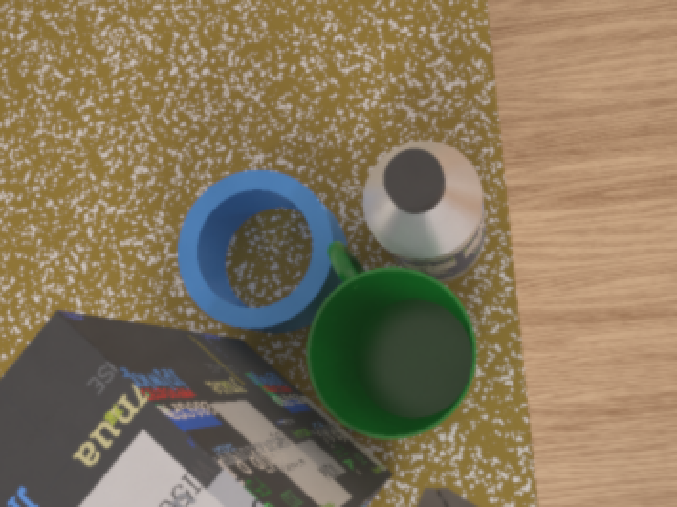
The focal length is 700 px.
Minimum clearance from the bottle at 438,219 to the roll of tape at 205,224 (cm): 2.9
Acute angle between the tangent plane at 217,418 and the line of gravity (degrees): 0
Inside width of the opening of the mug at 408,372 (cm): 8.7
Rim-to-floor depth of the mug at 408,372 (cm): 10.0
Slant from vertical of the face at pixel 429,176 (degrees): 90
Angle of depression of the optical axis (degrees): 74
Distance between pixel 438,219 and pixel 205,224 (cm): 17.1
